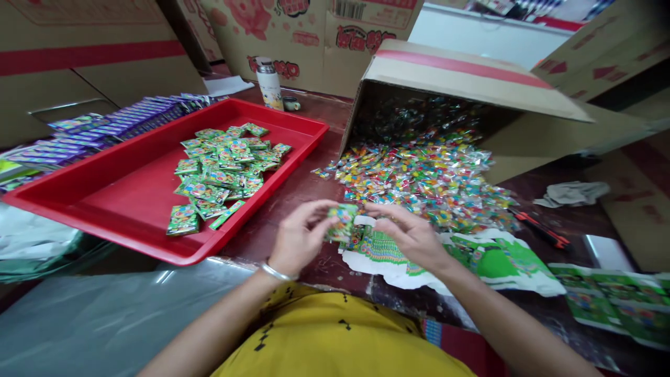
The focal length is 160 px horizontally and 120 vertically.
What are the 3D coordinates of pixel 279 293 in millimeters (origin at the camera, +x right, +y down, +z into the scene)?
(-123, 290, 338)

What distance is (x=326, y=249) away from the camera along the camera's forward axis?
1.179 feet

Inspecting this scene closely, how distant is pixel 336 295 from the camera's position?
28.1cm

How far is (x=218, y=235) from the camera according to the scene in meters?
0.278

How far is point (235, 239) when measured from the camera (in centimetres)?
34.8

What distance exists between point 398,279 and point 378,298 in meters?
0.061

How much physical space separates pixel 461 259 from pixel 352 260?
0.236 m

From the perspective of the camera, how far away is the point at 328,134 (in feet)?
1.953

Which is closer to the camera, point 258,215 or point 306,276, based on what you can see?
point 306,276

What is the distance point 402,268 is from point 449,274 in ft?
0.403

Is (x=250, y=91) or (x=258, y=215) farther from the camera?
(x=250, y=91)

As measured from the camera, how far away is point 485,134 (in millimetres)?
454

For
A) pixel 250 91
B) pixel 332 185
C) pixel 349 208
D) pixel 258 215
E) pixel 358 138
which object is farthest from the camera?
pixel 250 91

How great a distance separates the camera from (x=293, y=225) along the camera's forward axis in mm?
221

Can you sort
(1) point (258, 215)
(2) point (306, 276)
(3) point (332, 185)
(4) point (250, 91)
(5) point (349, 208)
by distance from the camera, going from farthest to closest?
(4) point (250, 91), (3) point (332, 185), (1) point (258, 215), (2) point (306, 276), (5) point (349, 208)

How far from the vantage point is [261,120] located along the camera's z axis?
589 millimetres

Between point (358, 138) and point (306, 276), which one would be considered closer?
point (306, 276)

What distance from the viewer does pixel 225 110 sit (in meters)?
0.524

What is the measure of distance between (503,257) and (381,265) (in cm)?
27.7

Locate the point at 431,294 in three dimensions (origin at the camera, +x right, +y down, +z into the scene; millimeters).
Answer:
(185, 286, 329)

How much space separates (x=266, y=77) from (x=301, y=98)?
0.253m

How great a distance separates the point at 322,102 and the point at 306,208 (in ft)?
2.530

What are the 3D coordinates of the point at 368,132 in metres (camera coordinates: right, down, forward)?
(0.109, -0.266, 0.599)
